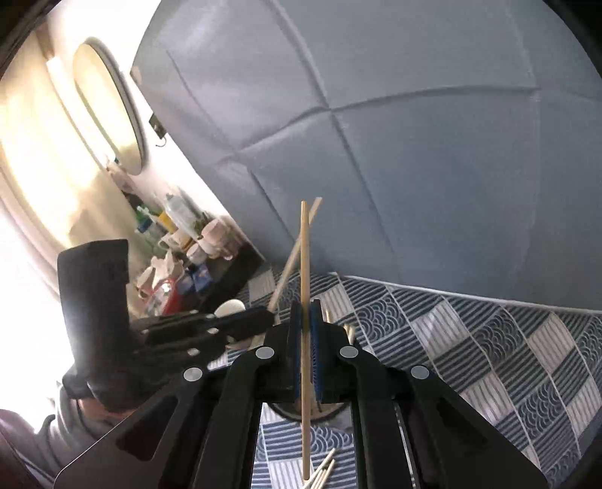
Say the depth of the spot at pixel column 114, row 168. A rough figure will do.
That's 0.80m.
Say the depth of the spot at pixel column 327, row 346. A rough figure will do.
That's 0.09m.
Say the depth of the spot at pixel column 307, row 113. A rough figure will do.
That's 0.23m.
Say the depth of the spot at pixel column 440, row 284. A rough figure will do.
That's 0.33m.
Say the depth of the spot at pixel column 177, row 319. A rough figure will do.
That's 0.18m.
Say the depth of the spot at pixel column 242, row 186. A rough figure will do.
That's 0.42m.
